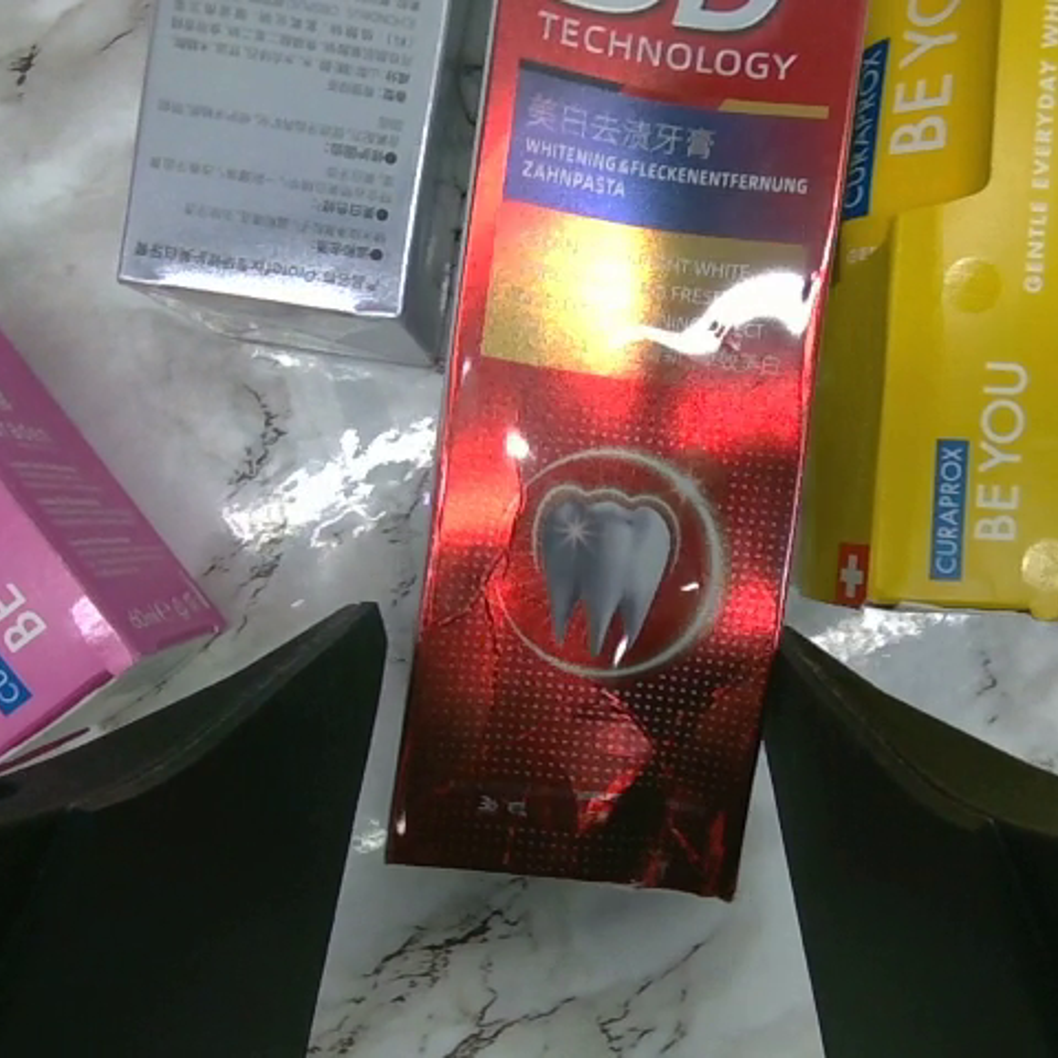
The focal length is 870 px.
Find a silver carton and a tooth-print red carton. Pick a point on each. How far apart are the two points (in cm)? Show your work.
Silver carton: at (305, 148), depth ≈ 12.7 cm
Tooth-print red carton: at (657, 192), depth ≈ 12.8 cm
Gap across the image ≈ 5.3 cm
Depth gap = 12.8 - 12.7 = 0.1 cm
Straight-line distance = √(gap across the image² + depth gap²) = √(5.3² + 0.1²) = 5.3 cm
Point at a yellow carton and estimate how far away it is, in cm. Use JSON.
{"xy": [940, 474], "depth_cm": 13.5}
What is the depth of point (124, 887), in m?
0.073
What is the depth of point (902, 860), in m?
0.077
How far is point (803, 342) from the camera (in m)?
0.129
